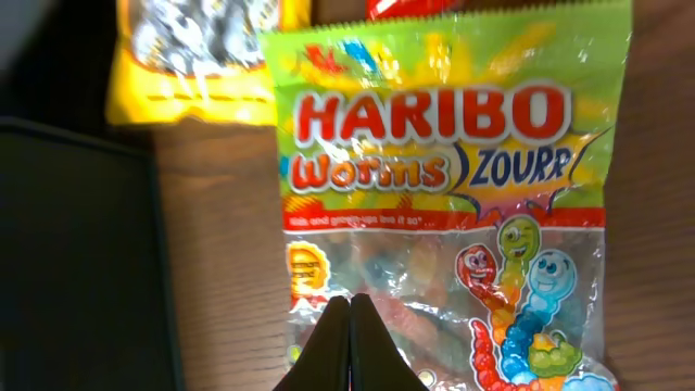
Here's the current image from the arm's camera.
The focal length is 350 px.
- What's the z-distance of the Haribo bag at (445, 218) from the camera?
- Maybe 142 millimetres.
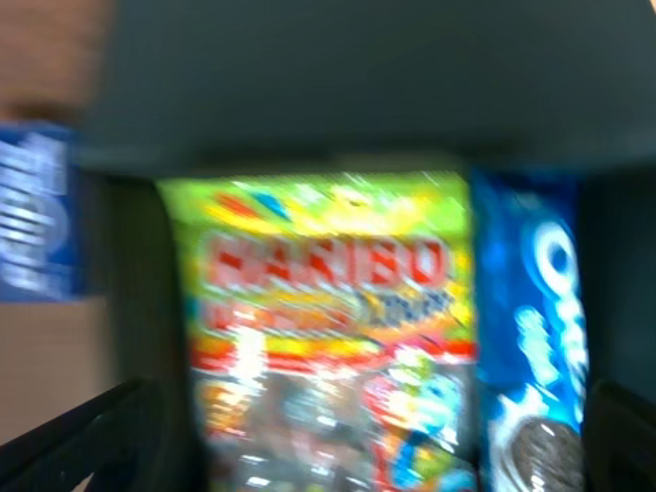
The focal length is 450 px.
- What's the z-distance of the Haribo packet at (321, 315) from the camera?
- Maybe 196 millimetres.
